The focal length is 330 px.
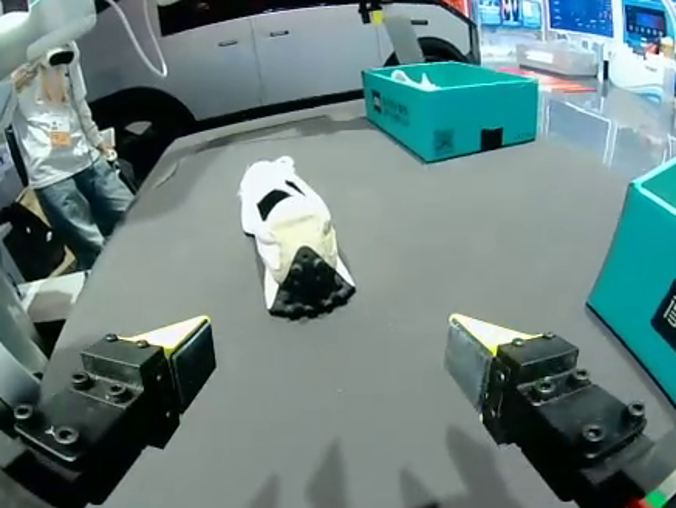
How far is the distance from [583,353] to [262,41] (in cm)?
271.4

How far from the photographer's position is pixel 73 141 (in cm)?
93.1

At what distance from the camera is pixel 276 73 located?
7.598ft

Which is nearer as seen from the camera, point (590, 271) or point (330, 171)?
point (590, 271)

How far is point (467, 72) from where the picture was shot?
0.756 m

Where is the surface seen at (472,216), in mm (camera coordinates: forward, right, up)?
(432, 189, 49)

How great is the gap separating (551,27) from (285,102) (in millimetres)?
5863

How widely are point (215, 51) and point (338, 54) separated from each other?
3.317 feet

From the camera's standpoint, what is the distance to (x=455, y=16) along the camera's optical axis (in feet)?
7.715

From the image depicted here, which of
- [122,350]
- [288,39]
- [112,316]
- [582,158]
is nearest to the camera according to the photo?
[122,350]

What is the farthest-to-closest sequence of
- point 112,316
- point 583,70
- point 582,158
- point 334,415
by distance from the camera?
point 583,70 > point 582,158 > point 112,316 > point 334,415

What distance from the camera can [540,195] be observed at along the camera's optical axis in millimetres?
443

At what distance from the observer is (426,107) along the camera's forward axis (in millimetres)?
518

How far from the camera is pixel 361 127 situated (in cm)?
80.6

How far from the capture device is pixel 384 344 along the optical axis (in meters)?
0.294

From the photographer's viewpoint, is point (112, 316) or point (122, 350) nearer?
point (122, 350)

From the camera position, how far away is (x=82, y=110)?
3.052 feet

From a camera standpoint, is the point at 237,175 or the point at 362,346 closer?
the point at 362,346

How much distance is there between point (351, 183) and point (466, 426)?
435 millimetres

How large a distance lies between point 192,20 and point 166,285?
255.5 centimetres

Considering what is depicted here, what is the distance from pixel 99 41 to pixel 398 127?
2780 mm

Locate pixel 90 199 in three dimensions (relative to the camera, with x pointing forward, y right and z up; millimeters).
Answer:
(1108, -1066, 194)

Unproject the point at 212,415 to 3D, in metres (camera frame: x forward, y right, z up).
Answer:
(0.246, -0.106, -0.144)
